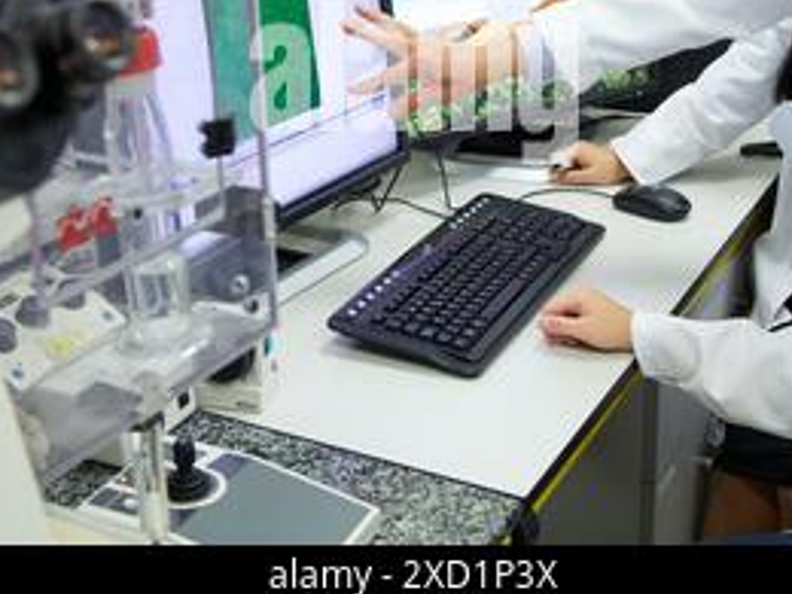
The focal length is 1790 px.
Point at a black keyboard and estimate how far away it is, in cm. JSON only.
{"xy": [467, 284], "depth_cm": 195.5}
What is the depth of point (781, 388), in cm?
186.5
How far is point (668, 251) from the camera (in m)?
2.13
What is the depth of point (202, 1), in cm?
179.2
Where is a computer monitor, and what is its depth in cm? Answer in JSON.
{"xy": [290, 47], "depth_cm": 202.7}
